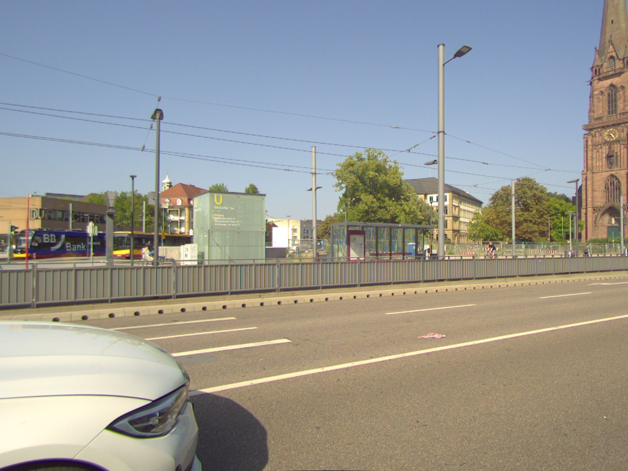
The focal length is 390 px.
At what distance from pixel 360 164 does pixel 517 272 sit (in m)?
60.9

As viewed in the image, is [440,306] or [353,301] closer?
[440,306]

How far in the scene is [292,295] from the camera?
10.9 metres

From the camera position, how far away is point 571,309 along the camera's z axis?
8353 mm

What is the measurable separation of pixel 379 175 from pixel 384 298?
6702 cm

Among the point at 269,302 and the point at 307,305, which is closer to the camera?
the point at 307,305

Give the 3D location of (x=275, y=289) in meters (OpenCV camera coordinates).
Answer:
(-1.11, 1.50, 11.27)

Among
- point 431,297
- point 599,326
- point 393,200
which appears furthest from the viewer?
point 393,200

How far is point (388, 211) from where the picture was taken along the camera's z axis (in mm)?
76579

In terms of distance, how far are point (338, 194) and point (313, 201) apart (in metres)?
55.9

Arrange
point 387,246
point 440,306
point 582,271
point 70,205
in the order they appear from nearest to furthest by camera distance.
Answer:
point 440,306, point 582,271, point 387,246, point 70,205

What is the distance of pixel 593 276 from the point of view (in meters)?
18.0

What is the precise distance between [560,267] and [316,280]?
13.8 m

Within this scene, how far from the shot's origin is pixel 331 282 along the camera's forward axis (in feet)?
42.3

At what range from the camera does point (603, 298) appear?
10095 millimetres

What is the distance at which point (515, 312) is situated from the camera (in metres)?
8.06

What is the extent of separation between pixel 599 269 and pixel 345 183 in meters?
58.8

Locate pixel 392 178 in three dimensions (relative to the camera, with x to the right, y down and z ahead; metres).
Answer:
(15.50, -10.82, 75.79)

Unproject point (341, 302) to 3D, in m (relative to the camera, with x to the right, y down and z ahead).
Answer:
(0.73, 1.70, 10.22)

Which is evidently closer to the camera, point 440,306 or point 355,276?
point 440,306

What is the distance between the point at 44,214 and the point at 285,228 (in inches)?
1260

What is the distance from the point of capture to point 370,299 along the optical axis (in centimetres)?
1086

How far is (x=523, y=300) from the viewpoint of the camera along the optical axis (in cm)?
997
